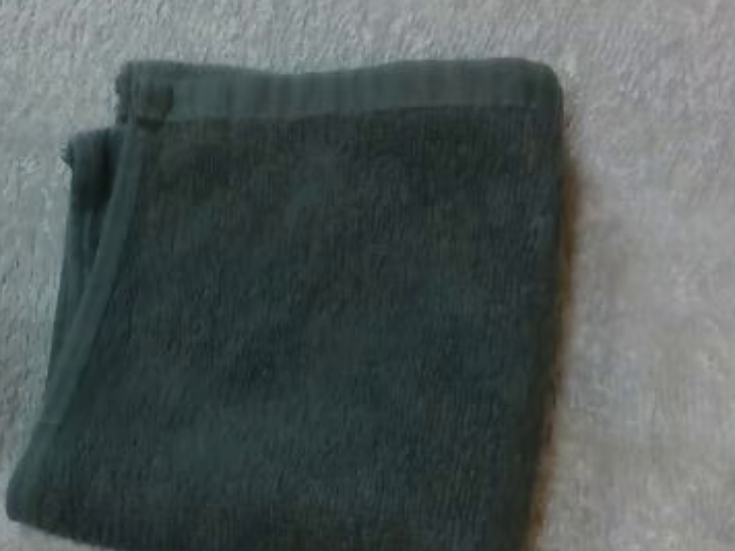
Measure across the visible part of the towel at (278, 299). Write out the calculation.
True span ≈ 14.6 cm
Opposite edges: (64, 268), (552, 339)
Apparent span = √((552 − 64)² + (339 − 268)²) = 493 px
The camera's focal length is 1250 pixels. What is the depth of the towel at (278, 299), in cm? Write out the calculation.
Depth = focal length × true span / apparent span = 1250 × 14.6 / 493 = 37.0 cm
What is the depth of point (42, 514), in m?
0.370
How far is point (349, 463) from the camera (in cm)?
34.9
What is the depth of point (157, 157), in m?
0.383
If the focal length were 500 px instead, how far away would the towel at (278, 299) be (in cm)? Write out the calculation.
Depth = focal length × true span / apparent span = 500 × 14.6 / 493 = 14.8 cm
